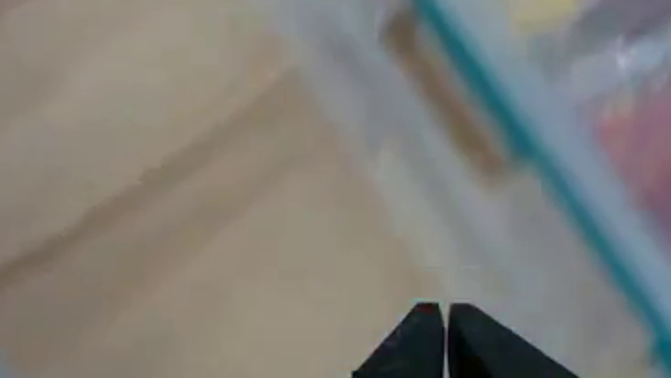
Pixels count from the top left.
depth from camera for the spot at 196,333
8.1 in or so.
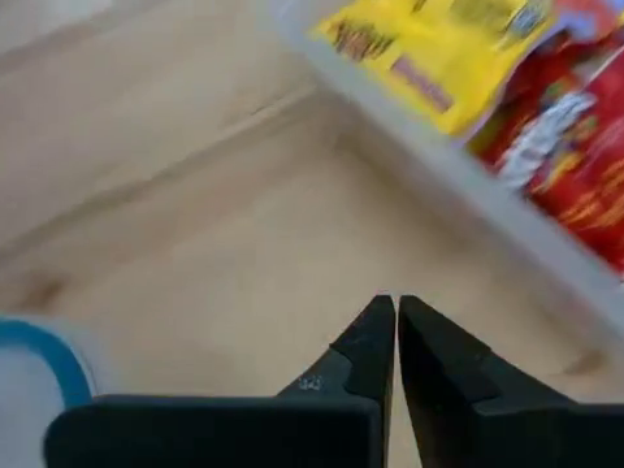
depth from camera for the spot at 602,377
6.4 in or so.
